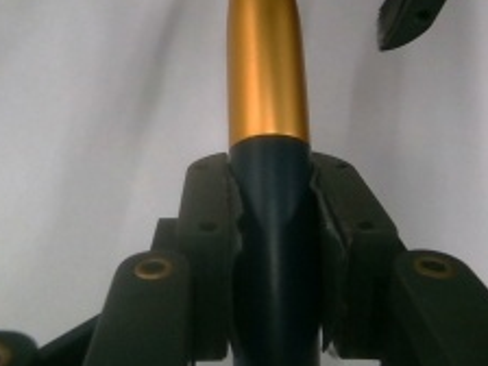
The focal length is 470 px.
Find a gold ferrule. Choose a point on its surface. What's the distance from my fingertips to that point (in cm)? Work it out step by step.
Where the fingertips would meet: pixel (266, 190), depth ≈ 11.2 cm
Gold ferrule: pixel (269, 110), depth ≈ 8.3 cm
Ahead = object depth − fingertip depth = 8.3 − 11.2 = -2.9 cm
Right of the fingertips ≈ -0.2 cm
Down from the fingertips ≈ -1.6 cm
Distance = √(ahead² + right² + down²) = √((-2.9)² + (-0.2)² + (-1.6)²) = 3.3 cm
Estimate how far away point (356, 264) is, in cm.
6.8
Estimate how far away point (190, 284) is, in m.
0.066
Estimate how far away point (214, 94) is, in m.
0.174
